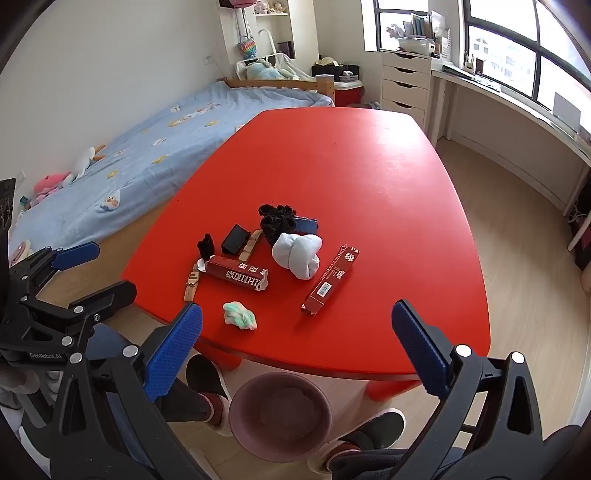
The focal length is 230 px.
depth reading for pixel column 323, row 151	44.9 centimeters
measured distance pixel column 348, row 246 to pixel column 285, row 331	12.9 centimeters
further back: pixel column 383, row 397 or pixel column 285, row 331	pixel column 383, row 397
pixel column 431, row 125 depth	117.5 centimeters
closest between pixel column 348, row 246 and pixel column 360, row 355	pixel column 360, row 355
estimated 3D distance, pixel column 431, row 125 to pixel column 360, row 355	155.4 centimeters
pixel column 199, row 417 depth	34.8 centimeters
